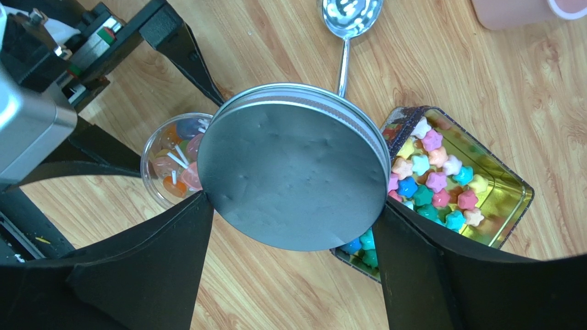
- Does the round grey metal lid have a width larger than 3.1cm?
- Yes
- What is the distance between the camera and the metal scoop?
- It's roughly 26.2cm from the lens.
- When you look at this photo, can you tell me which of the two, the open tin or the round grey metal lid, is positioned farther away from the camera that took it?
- The farther one is the open tin.
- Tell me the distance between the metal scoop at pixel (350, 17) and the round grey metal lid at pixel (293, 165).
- It comes to 20.2cm.
